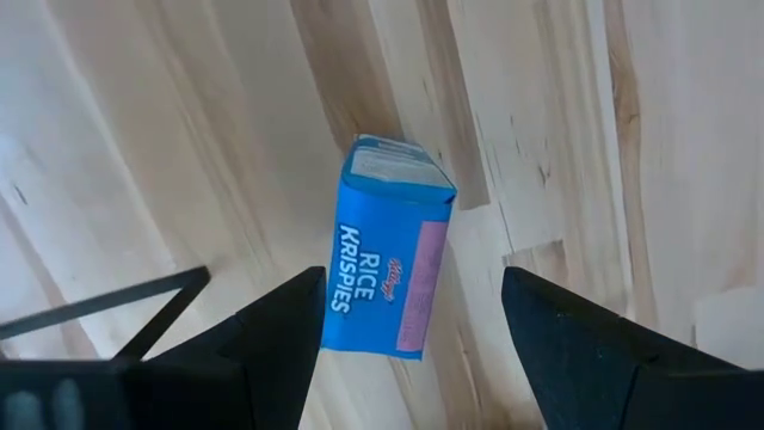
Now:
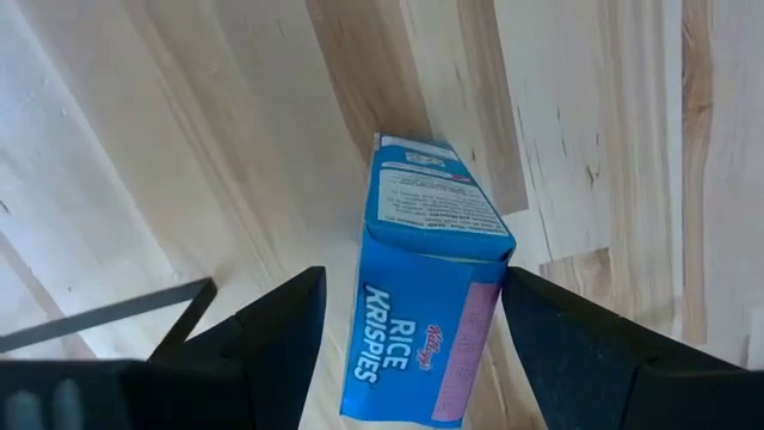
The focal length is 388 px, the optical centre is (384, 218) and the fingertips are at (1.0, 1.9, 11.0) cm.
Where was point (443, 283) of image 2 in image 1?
[402, 222]
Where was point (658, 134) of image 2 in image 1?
[597, 139]
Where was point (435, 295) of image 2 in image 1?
[395, 232]
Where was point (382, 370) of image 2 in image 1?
[354, 301]
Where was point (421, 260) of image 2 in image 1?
[384, 203]
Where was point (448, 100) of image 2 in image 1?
[417, 108]
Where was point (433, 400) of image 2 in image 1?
[397, 331]
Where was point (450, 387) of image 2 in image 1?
[410, 317]
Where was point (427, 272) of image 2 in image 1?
[387, 212]
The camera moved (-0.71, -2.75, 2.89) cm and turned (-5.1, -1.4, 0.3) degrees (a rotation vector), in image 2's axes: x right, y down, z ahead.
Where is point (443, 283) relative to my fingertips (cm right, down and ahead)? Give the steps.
Same point in image 1: (402, 222)
Lens distortion: small
Without the rotation = (402, 222) rotated by (5.1, 1.4, -0.3) degrees = (412, 187)
Shift in y = 187 - 283 = -96 px
Pixels from centre = 187 - 218 = -31 px
Depth = (focal length × move down - pixels from centre × move ahead) / shift = (388 × (-2.75) - (-31) × 2.89) / (-96) = (-1067 - (-89.59)) / (-96) = -977.41 / (-96) = 10.2 cm
Right of the camera = (x - centre x) × depth / focal length = (443 - 384) × 10.2 / 388 = 1.6 cm
Down from the camera = (y - centre y) × depth / focal length = (283 - 218) × 10.2 / 388 = 1.7 cm
From the fingertips = (right, down, depth) - fingertips = (1.6, 1.7, 10.2) - (1.0, 1.9, 11.0) = (0.6, -0.2, -0.8) cm
Would the fingertips close on that exact spot? yes
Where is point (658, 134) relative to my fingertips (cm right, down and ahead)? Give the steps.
Same point in image 1: (597, 139)
Lens distortion: small
Without the rotation = (597, 139) rotated by (5.1, 1.4, -0.3) degrees = (614, 100)
Shift in x = 614 - 658 = -44 px
Pixels from centre = 614 - 384 = 230 px
Depth = (focal length × move right - pixels from centre × move ahead) / shift = (388 × (-0.71) - 230 × 2.89) / (-44) = (-275.48 - 664.7) / (-44) = -940.18 / (-44) = 21.4 cm
Right of the camera ≈ 15.3 cm
Down from the camera ≈ -4.7 cm
From the fingertips = (right, down, depth) - fingertips = (15.3, -4.7, 21.4) - (1.0, 1.9, 11.0) = (14.3, -6.6, 10.4) cm
Would the fingertips close on that exact spot? no
